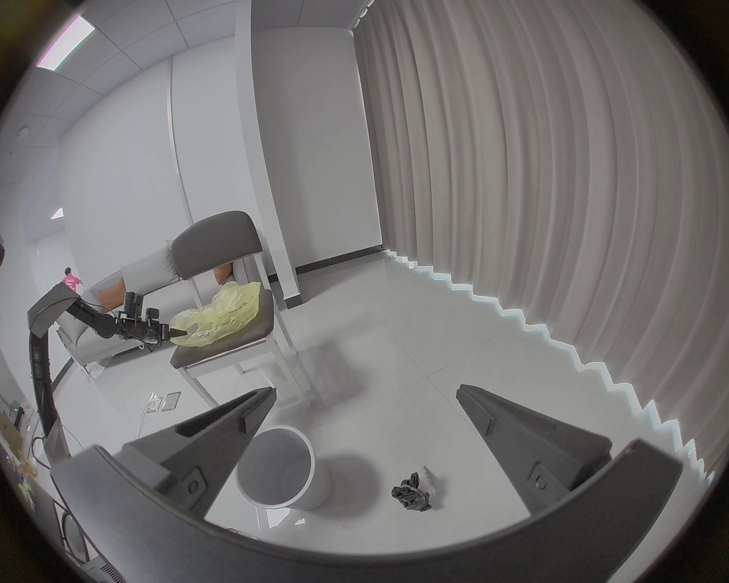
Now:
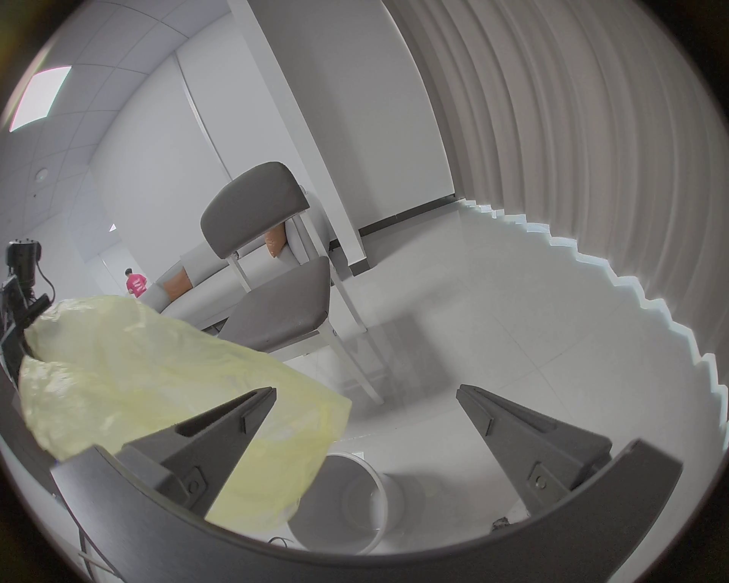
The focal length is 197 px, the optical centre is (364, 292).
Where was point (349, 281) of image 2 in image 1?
[284, 313]
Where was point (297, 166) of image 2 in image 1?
[252, 205]
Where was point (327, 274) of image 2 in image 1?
[271, 302]
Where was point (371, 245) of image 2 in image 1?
[305, 282]
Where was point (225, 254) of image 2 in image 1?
[187, 276]
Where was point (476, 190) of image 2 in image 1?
[397, 243]
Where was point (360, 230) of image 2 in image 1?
[297, 268]
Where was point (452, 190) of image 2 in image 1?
[380, 241]
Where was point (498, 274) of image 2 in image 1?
[404, 312]
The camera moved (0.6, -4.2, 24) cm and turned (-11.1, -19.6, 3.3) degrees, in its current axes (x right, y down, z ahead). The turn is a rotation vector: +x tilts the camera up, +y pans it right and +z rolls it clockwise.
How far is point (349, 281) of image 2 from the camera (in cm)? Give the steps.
In image 1: (284, 313)
Lens distortion: small
Without the rotation = (284, 313) rotated by (11.1, 19.6, -3.3) degrees = (356, 277)
Parallax in x = 356 - 349 = 7 px, too small to triangulate
Depth ≈ 136.1 cm
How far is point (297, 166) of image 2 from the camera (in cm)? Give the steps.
In image 1: (252, 205)
Lens distortion: too large to triangulate
Depth ≈ 154.6 cm
